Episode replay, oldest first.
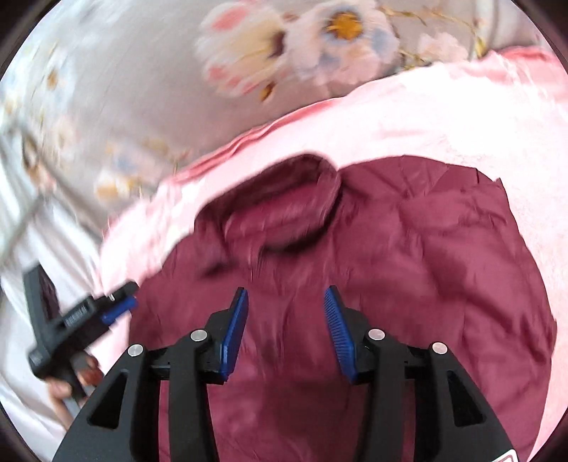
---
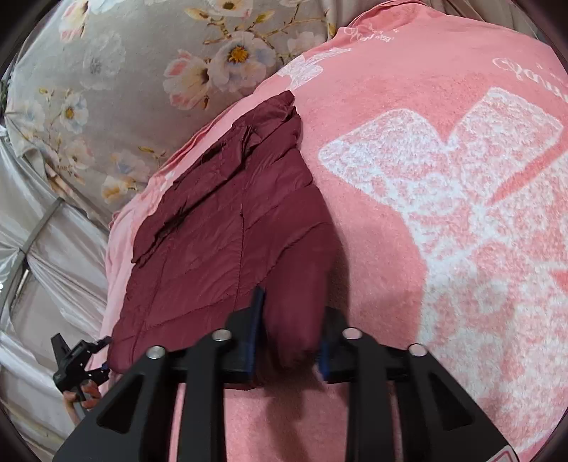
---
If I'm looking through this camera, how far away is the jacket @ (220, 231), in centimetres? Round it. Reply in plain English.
Roughly 22 cm from the viewpoint.
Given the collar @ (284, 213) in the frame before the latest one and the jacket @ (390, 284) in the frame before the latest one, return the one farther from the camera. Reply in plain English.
I'd go with the collar.
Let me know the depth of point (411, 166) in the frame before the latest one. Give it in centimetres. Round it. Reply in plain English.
19 cm.
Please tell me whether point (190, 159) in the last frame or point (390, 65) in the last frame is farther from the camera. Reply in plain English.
Point (190, 159) in the last frame lies farther out.
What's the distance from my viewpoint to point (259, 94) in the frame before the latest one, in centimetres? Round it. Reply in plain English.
It's 35 cm away.
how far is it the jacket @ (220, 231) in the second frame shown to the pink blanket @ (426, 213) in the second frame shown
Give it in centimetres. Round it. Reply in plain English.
My estimate is 19 cm.
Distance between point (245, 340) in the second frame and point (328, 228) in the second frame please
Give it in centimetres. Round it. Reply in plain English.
Estimated: 8 cm.
